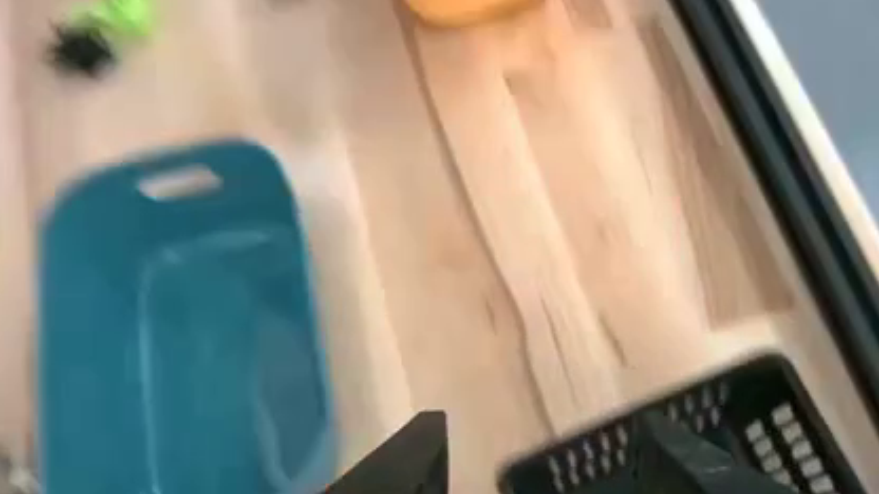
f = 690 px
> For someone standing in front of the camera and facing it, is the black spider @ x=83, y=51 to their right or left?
Right
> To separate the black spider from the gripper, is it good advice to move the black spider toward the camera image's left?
Yes
